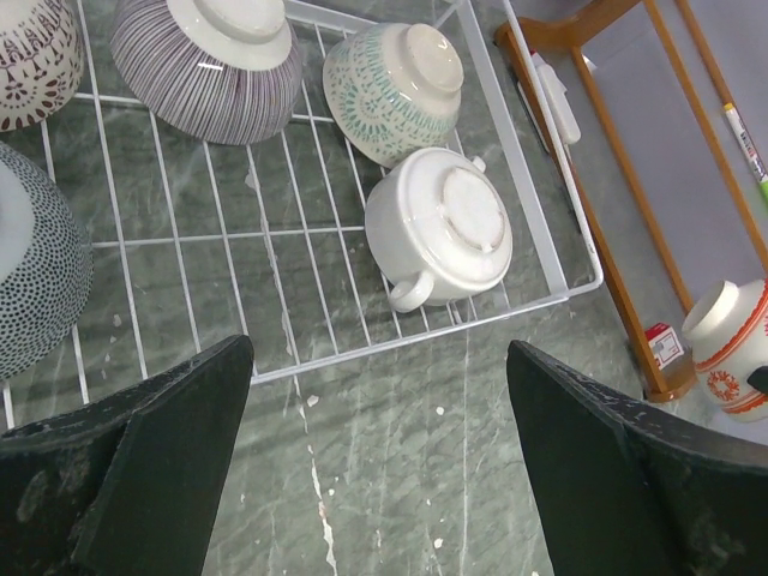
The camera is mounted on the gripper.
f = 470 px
Q1. In the image, is the handle down or up with respect to the brown patterned bowl at pixel 30,60?
A1. Down

Q2. Would the gripper's straight-line trajectory pass more than 2 in from the green patterned bowl at pixel 390,90?
A2. No

Q3. Is the dotted grey bowl at pixel 36,276 a place that the rack at pixel 399,342 reaches by moving closer to the camera or farther from the camera?
A3. Closer

Q4. To bring the brown patterned bowl at pixel 30,60 into line with the stationary gripper, toward which side of the picture should it be moved?
A4. Right

Q5. What horizontal direction, left or right, takes the striped bowl at pixel 210,60 to the dotted grey bowl at pixel 36,276 in this picture?
A5. Left

Q6. Given that the dotted grey bowl at pixel 36,276 won't move, must the handle go left or right to reach it?
A6. Left

Q7. Tell me whether the dotted grey bowl at pixel 36,276 has to head closer to the camera or farther from the camera to reach the handle.
A7. Farther

Q8. versus the green patterned bowl at pixel 390,90, is the brown patterned bowl at pixel 30,60 farther or closer in camera depth?
A8. Closer

